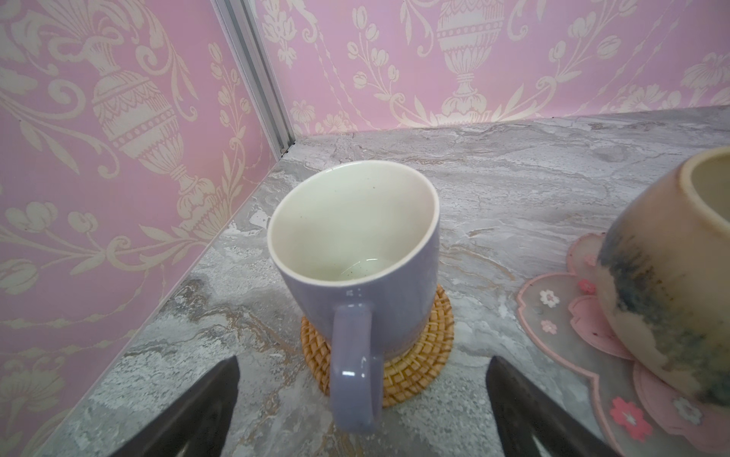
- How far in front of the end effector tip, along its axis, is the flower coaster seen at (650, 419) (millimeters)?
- The fingertips would come level with the flower coaster seen at (650, 419) after a forward move of 8 mm.
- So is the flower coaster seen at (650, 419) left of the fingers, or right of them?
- To line up with the flower coaster seen at (650, 419), the gripper must shift right.
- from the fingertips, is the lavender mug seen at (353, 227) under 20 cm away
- yes
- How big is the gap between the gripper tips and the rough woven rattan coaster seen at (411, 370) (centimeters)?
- From the end effector fingertips to the rough woven rattan coaster seen at (411, 370) it is 7.5 cm.
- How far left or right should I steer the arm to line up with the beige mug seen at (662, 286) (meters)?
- The lateral move that lines the hand up with the beige mug seen at (662, 286) is 0.122 m right.
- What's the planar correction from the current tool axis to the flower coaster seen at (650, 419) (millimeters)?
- To center the flower coaster seen at (650, 419) on the tool axis, the gripper moves 141 mm right and 47 mm down.
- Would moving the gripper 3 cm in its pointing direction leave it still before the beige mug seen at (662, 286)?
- no
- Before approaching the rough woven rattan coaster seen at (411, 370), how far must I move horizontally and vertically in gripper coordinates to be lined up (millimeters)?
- The alignment correction needed for the rough woven rattan coaster seen at (411, 370) in the gripper frame is 31 mm right and 55 mm down.
